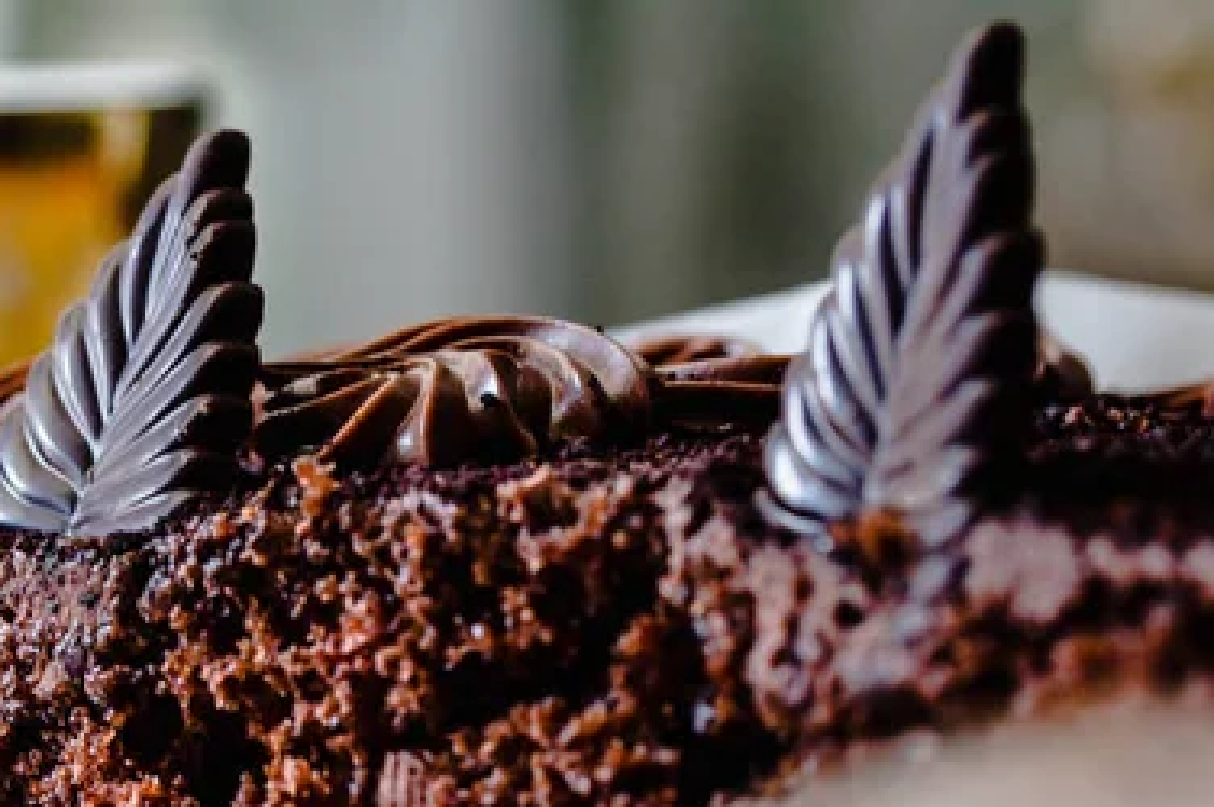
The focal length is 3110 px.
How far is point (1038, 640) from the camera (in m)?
0.21
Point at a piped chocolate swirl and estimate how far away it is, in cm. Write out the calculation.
Location: (453, 395)
Endpoints: (263, 414), (644, 376)
Size in the image = sqrt((644 - 263)^2 + (414 - 376)^2) = 383 px
True size ≈ 3.2 cm
Depth = focal length * true size / size in the image = 3110 * 3.2 / 383 = 26.0 cm
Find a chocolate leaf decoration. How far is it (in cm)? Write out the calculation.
Location: (925, 317)
Endpoints: (853, 518), (1015, 33)
Size in the image = sqrt((1015 - 853)^2 + (518 - 33)^2) = 511 px
True size ≈ 3.6 cm
Depth = focal length * true size / size in the image = 3110 * 3.6 / 511 = 21.9 cm
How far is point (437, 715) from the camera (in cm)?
24.7
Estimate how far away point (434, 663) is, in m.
0.25
